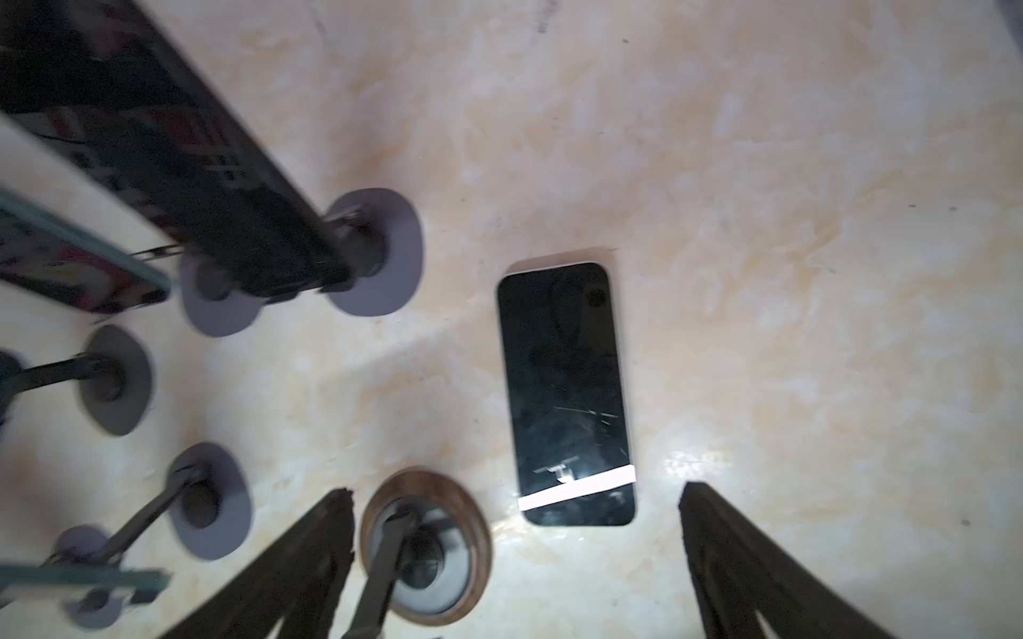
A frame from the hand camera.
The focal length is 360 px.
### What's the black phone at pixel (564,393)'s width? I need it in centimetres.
~6.9 cm

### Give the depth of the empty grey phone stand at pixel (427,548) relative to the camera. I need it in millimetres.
~226 mm

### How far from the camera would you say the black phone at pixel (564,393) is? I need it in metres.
~0.217 m

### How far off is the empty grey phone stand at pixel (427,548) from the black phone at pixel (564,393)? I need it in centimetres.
~12.7 cm

